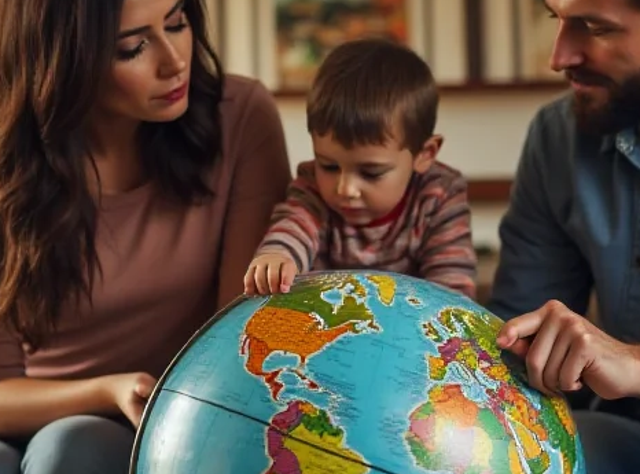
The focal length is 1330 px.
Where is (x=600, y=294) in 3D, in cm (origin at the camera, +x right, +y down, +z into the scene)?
(44, 9, 205)

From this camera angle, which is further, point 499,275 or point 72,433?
point 499,275

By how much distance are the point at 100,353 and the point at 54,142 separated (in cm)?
33

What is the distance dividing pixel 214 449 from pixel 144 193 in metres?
1.01

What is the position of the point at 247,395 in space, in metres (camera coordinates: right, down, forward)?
(-0.06, 0.14, 1.19)

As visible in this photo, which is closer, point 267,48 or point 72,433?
point 72,433

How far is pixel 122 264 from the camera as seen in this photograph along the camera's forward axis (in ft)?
6.88

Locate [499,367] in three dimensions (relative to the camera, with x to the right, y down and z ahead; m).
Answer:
(0.17, 0.13, 1.27)

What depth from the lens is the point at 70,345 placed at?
2.10 metres

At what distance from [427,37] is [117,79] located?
13.7ft

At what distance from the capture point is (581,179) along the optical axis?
6.76 feet

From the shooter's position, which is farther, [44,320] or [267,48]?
[267,48]

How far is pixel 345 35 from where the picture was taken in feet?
20.2

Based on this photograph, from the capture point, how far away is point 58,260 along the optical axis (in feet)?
6.67

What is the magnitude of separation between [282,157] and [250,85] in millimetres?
143

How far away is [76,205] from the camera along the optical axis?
2.05m

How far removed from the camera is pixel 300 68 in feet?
20.2

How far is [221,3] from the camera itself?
6.30 meters

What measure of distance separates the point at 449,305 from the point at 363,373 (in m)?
0.15

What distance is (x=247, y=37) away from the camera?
6.24 m

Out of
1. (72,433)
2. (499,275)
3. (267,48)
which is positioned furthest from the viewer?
(267,48)

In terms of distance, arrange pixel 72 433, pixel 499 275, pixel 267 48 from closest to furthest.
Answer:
pixel 72 433, pixel 499 275, pixel 267 48

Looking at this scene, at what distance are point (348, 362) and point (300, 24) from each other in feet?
16.8
